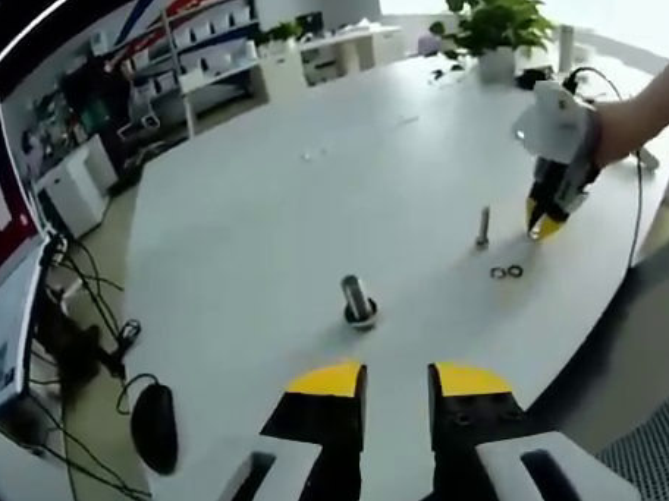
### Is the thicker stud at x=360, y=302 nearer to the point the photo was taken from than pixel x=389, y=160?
Yes

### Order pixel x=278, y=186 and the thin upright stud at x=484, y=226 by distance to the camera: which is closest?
thin upright stud at x=484, y=226

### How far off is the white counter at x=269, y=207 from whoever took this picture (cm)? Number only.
54.2

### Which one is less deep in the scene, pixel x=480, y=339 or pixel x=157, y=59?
pixel x=480, y=339

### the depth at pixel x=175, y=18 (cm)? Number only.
361.6

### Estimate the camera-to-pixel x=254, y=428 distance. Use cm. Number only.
27.4

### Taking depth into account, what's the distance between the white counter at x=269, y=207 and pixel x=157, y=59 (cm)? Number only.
537.4

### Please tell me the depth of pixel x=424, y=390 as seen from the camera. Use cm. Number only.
26.3

